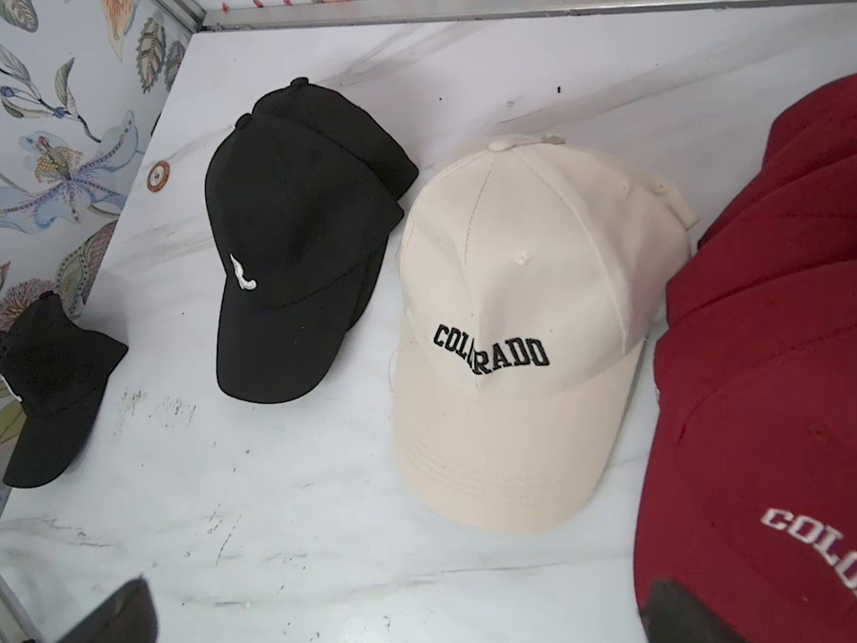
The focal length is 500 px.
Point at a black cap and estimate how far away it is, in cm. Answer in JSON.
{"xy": [58, 360], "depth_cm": 56.6}
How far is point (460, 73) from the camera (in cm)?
45.2
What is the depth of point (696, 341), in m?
0.254
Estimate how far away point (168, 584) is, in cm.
48.3
